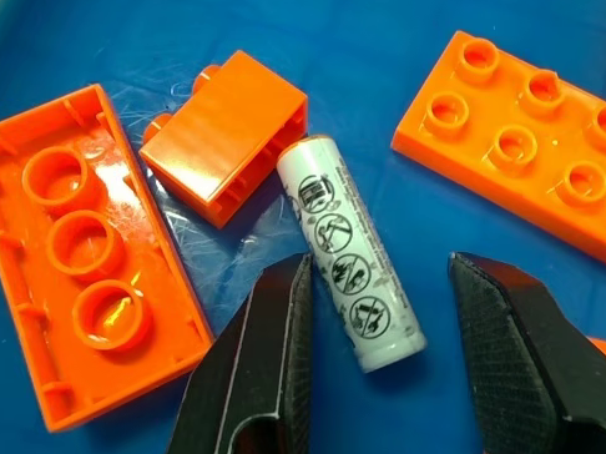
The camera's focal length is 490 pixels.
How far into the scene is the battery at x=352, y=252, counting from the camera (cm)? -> approx. 9 cm
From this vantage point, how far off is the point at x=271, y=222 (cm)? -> approx. 11 cm
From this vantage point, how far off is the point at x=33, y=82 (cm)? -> approx. 11 cm
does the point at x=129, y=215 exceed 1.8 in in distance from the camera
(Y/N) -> Y
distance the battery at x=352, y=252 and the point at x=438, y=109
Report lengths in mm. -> approx. 39 mm
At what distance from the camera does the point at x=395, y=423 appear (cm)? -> approx. 9 cm
